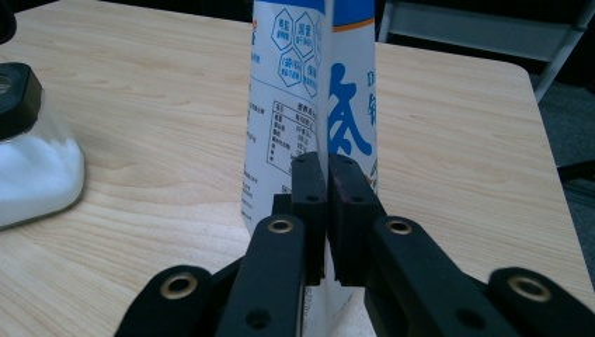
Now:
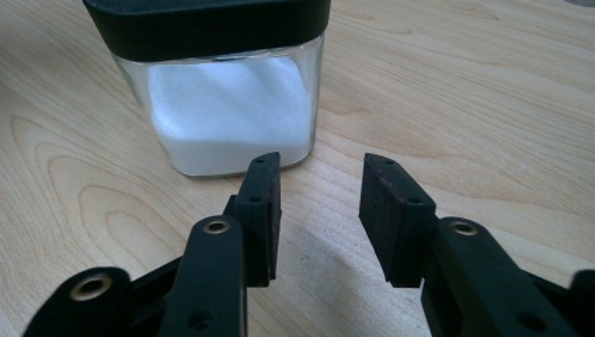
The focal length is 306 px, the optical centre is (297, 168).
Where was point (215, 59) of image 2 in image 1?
out of view
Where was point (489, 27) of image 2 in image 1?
[246, 90]
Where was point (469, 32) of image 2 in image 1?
[230, 96]
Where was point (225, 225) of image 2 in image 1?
on the gripper
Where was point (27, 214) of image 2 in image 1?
out of view
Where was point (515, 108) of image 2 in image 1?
[240, 143]
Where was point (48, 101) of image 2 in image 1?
out of view
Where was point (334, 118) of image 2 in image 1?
[109, 172]
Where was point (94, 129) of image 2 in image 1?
out of view
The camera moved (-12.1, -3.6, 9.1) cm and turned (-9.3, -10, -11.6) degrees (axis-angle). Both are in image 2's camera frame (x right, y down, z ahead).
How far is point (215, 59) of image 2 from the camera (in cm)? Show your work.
Same point in image 1: out of view, so can't triangulate
Depth by eye ≈ 9.3 cm
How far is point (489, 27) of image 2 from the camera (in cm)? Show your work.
Same point in image 1: (246, 90)
Lens distortion: small
With the camera's turn undone = (246, 90) rotated by (9.3, 10, 11.6) degrees = (321, 32)
Disparity in x = 321 - 489 = -168 px
Pixels from centre = 321 - 297 = 24 px
Depth = (focal length × move right - pixels from centre × move ahead) / disparity = (306 × (-12.1) - 24 × 9.1) / (-168) = (-3702.6 - 218.4) / (-168) = -3921 / (-168) = 23.3 cm
